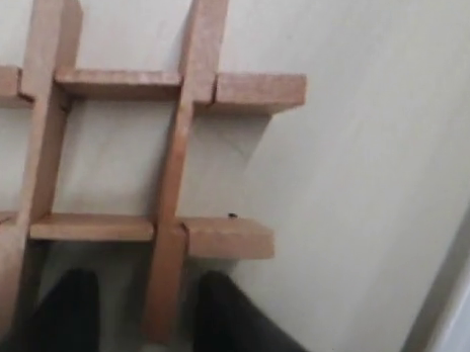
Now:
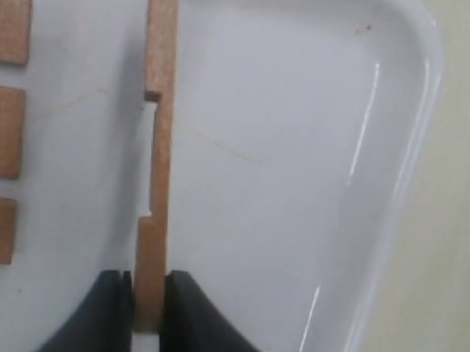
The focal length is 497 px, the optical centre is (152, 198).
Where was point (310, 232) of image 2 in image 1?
out of view
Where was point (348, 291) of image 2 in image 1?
out of view
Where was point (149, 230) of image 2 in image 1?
moved
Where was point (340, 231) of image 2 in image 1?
out of view
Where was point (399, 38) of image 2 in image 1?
out of view
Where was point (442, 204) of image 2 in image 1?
out of view
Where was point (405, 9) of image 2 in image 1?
out of view
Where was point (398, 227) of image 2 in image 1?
out of view
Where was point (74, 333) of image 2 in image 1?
on the gripper
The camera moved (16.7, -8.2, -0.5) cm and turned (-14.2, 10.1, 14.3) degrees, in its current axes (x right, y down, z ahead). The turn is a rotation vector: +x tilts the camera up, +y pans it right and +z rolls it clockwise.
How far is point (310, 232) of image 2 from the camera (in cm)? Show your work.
Match in image 1: out of view, so can't triangulate
Depth ≈ 16.8 cm
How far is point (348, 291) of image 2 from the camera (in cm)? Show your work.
Match in image 1: out of view, so can't triangulate
Depth ≈ 17.6 cm
